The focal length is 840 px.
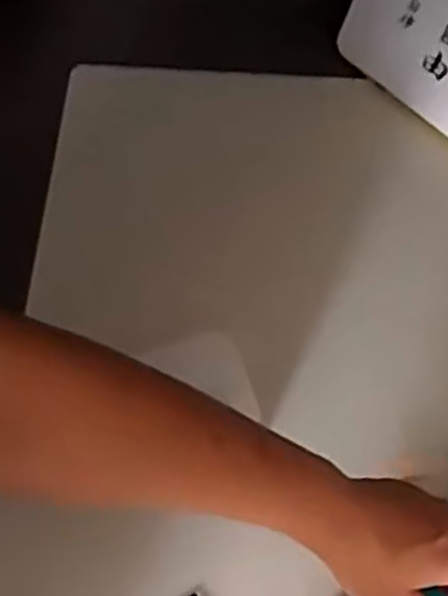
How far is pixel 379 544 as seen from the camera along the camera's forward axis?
1.515 feet

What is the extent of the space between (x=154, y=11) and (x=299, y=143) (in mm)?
237

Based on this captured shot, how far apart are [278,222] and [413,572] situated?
1.579 ft

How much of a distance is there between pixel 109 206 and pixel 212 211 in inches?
4.25

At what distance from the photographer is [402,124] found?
2.591 ft

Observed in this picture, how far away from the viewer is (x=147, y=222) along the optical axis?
894mm

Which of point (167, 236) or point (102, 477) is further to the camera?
point (167, 236)

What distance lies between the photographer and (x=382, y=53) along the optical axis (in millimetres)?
762

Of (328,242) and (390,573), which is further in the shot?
(328,242)

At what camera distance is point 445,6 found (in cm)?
70.0

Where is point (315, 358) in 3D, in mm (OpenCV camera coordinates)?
(94, 62, 851)

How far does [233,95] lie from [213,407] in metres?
0.457

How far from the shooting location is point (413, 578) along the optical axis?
47.4 centimetres

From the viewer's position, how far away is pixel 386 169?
31.75 inches

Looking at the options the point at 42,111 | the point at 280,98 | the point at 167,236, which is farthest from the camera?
the point at 42,111

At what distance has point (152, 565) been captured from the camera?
1.883 ft

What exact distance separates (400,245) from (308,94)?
174mm

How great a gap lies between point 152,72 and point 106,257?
0.212 meters

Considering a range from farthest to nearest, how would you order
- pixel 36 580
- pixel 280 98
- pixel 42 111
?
pixel 42 111 → pixel 280 98 → pixel 36 580

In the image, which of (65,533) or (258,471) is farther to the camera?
(65,533)

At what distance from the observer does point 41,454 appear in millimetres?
365

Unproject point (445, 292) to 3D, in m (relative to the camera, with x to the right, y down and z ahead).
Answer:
(0.217, -0.005, 0.812)

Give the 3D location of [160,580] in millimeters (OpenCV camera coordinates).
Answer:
(-43, 193, 570)
